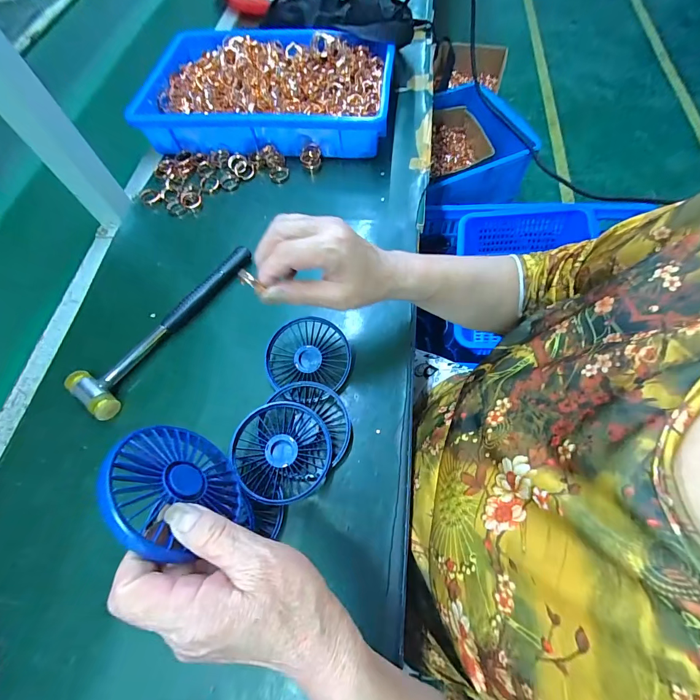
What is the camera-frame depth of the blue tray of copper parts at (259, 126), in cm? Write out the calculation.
Edges: (127, 106), (388, 111)
Actual size across the view ~ 39.9 cm
Apparent size = sqrt((388 - 127)**2 + (111 - 106)**2) = 261 px
Focal length ~ 350 px
Distance from the camera = focal length * actual size / apparent size = 350 * 39.9 / 261 = 53.5 cm
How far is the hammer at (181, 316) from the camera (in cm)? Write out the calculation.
Edges: (70, 395), (251, 260)
Actual size across the view ~ 25.6 cm
Apparent size = sqrt((251 - 70)**2 + (395 - 260)**2) = 226 px
Distance from the camera = focal length * actual size / apparent size = 350 * 25.6 / 226 = 39.6 cm
